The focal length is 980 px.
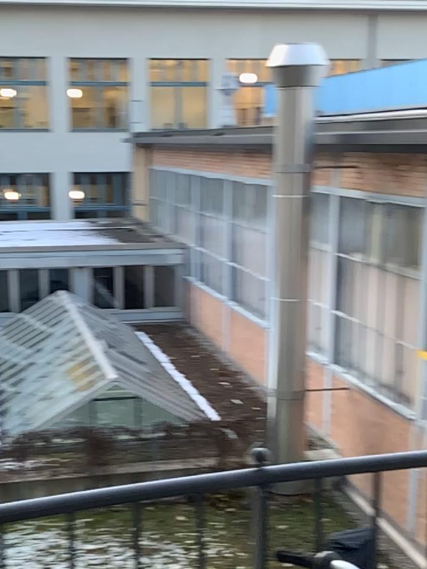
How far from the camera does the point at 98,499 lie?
67.2 inches

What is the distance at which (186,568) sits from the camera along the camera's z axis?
180cm

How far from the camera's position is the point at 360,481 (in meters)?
1.93

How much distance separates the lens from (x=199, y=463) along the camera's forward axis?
1804 millimetres
